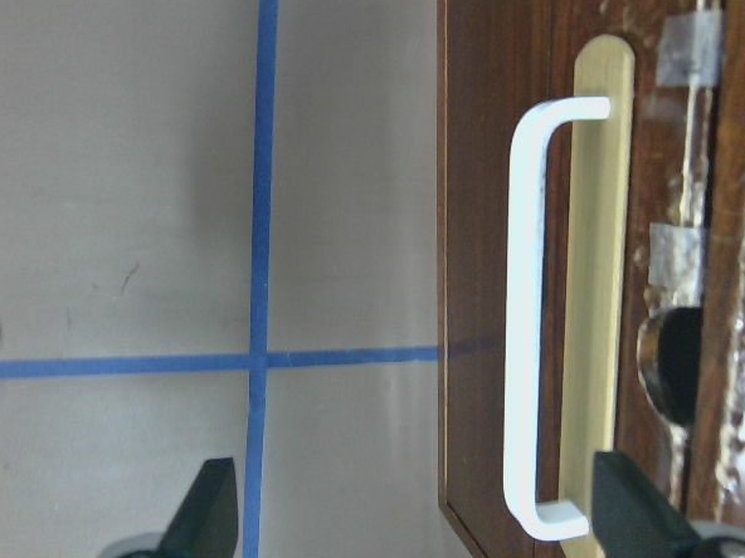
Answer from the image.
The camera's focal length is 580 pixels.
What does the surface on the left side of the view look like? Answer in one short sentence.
It is a plain grey surface crossed by blue lines.
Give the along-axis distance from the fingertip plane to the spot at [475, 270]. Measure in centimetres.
around 16.3 centimetres
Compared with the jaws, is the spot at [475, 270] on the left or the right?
right
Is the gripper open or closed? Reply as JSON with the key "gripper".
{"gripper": "open"}
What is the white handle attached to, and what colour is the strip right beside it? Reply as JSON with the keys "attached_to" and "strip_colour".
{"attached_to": "brown wooden panel", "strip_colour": "pale yellow"}
